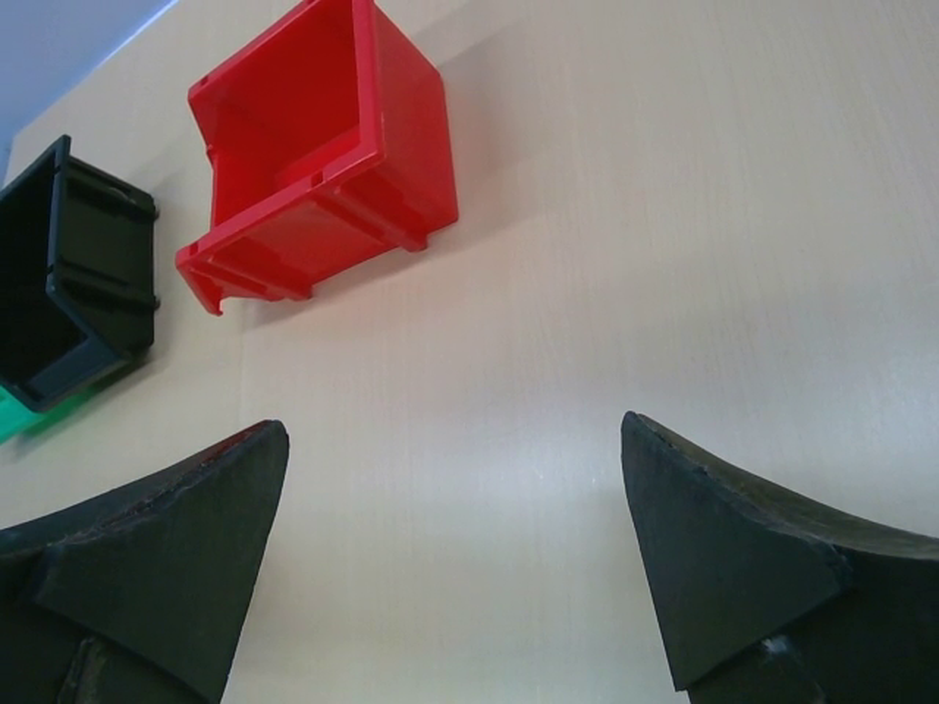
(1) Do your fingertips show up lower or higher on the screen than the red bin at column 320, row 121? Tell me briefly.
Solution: The fingertips are lower in the picture.
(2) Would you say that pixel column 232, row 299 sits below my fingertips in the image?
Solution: No.
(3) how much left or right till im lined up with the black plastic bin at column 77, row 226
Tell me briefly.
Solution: 28.1 cm to the left or so.
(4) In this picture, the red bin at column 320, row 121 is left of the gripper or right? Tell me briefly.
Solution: That's left.
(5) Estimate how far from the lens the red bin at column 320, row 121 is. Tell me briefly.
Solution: 36.2 cm or so.
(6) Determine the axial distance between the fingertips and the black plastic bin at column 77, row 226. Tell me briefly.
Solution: About 26.1 cm.
